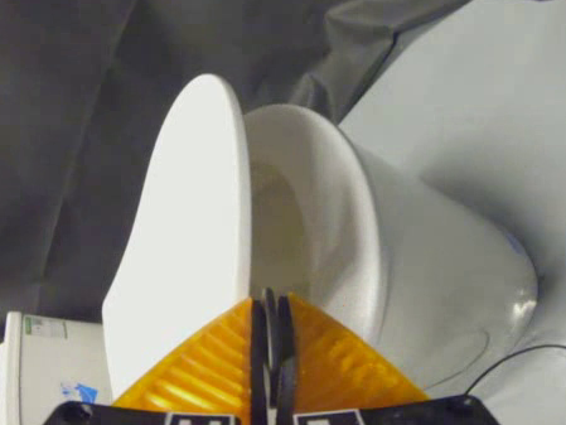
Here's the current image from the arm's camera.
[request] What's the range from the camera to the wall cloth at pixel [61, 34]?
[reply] 68.8 cm
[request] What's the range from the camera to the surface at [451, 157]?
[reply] 72.6 cm
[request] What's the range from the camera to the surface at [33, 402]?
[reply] 38.4 cm
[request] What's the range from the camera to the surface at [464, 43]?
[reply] 74.3 cm
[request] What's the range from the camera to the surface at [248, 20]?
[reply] 85.2 cm
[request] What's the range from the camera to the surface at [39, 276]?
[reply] 100.1 cm
